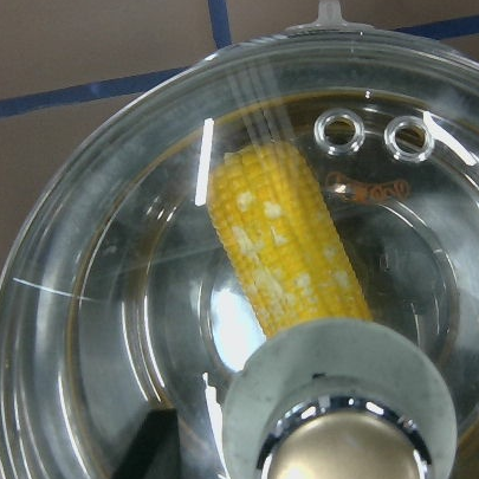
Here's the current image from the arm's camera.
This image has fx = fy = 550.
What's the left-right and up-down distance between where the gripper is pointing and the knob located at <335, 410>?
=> left by 0.3cm / up by 1.3cm
